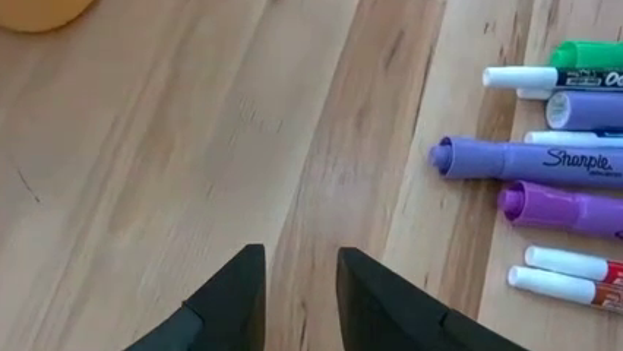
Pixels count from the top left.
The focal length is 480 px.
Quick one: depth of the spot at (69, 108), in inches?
8.1

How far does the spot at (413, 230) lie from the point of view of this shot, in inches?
8.2

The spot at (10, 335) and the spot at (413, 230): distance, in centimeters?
16.8

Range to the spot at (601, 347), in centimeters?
20.2

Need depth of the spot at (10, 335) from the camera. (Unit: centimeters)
17.0

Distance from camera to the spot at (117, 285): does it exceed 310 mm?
No

